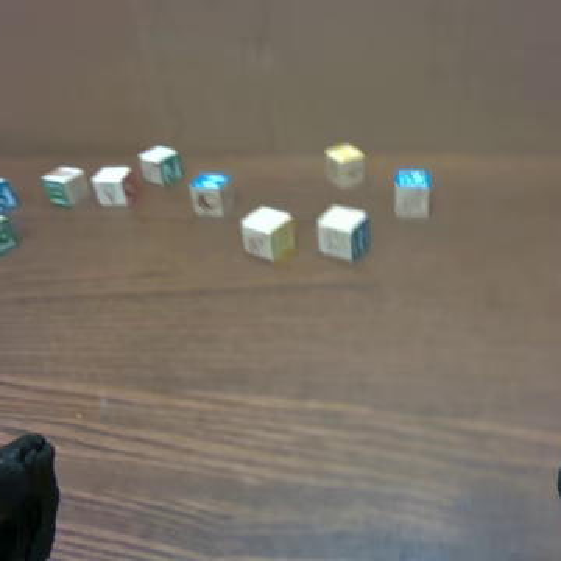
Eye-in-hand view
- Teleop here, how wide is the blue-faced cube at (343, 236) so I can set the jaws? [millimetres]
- 42 millimetres
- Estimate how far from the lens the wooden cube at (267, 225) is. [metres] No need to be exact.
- 0.40 metres
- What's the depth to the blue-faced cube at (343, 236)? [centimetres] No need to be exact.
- 40 centimetres
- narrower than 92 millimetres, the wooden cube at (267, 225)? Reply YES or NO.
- YES
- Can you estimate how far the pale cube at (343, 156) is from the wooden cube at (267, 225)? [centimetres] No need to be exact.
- 14 centimetres
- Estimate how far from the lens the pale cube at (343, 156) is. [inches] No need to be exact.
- 20 inches
